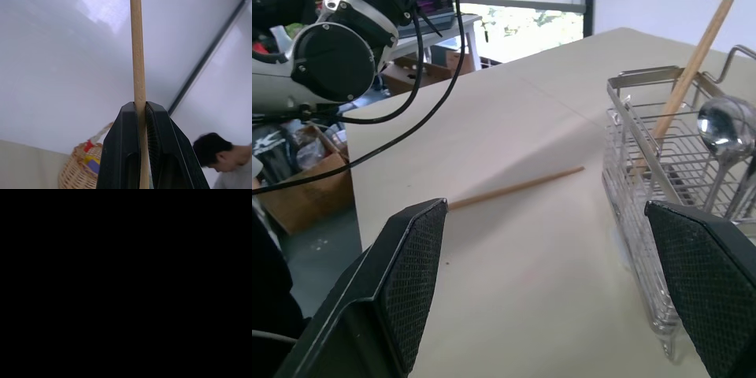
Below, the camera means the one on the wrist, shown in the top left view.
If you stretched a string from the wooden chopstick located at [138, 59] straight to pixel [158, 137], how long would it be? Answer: 0.052 m.
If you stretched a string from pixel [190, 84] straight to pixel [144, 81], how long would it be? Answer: 0.970 m.
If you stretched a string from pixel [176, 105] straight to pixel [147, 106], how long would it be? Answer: 0.975 m.
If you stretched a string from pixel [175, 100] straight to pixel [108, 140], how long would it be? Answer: 1.044 m.
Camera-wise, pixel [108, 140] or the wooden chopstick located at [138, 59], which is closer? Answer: Pixel [108, 140].
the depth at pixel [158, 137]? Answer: 0.064 m.
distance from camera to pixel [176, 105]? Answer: 1.010 m.
